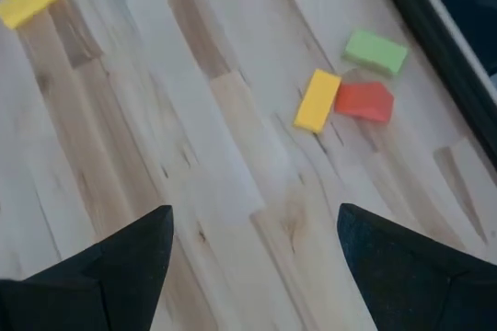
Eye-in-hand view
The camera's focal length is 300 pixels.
Prompt: What's the actual width across the red block at (x=364, y=101)?
Response: That'd be about 0.04 metres.

Prompt: How wide should I open the fingers to get around the green block at (x=375, y=52)?
Response: 0.03 metres

Prompt: Before I go further, how long is the yellow block at (x=318, y=99)?
Response: Around 0.06 metres, longest side.

Prompt: Give your best guess for how wide the yellow block at (x=318, y=99) is.
Response: Roughly 0.03 metres.

Prompt: Along whichever side is longest, how long is the red block at (x=364, y=101)?
Response: It comes to about 0.06 metres.

Prompt: What size is the green block at (x=375, y=52) along its longest edge?
Response: 0.06 metres or so.

